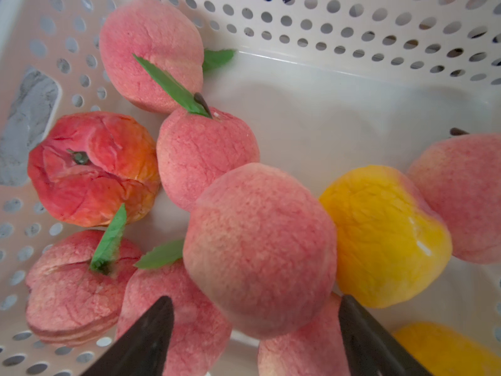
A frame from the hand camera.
Compute the lateral displacement of the peach @ (82, 190) from the center of the fingertips. (in inches) Leave out the unit. Positive means left.

3.8

Compute the lateral displacement of the white perforated plastic basket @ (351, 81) from the center of the fingertips. (in inches) Leave out the unit. Count left as positive.

-3.1

Along the gripper's pointing direction, would the peach @ (82, 190) lie beyond a 0.9 inches advance?

yes

Up or down from the gripper's aim in the wrist cam: how far to the white perforated plastic basket? (in inches) Leave out the unit. Positive means up.

3.2

Would moving the gripper 2 inches in its pointing direction leave it still before the white perforated plastic basket?

yes

